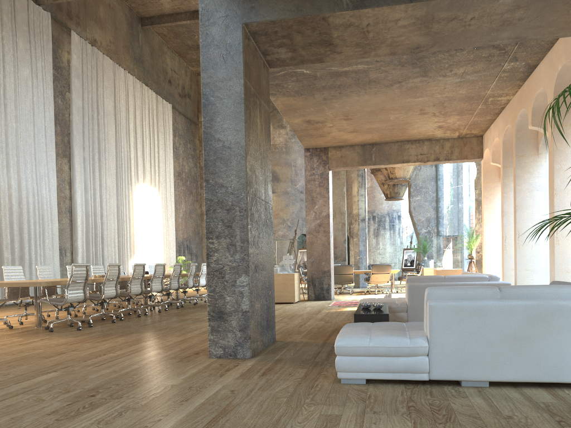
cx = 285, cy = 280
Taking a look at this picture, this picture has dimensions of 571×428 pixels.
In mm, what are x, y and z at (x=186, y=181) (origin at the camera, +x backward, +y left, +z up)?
(-25301, 5110, 5106)

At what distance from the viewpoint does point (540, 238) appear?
8755mm

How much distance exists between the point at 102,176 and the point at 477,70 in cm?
1355

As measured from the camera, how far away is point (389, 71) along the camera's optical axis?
7.52m

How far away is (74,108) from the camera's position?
15896 millimetres

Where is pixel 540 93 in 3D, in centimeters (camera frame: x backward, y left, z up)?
(-752, -392, 286)

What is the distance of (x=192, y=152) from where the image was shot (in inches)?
1032

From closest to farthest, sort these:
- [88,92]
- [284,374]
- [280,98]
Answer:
[284,374] < [280,98] < [88,92]

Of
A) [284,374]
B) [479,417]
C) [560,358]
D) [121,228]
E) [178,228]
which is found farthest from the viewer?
[178,228]

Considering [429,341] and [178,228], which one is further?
[178,228]

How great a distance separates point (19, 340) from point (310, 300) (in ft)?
23.9

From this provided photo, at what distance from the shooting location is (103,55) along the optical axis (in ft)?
57.8

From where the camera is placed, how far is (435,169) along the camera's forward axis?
1793 centimetres

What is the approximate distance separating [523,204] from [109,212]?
46.0ft

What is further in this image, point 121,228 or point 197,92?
point 197,92

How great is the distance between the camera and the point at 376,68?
7.40m

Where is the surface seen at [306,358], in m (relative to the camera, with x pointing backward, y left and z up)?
(-4.77, -0.20, -0.76)

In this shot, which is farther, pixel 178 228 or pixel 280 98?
pixel 178 228

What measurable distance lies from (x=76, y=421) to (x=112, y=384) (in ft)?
3.01

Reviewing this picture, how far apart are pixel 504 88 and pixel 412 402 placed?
722 cm

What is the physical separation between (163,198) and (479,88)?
16.5 meters

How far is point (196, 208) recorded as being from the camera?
87.3 ft

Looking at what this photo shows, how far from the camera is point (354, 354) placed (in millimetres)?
3672
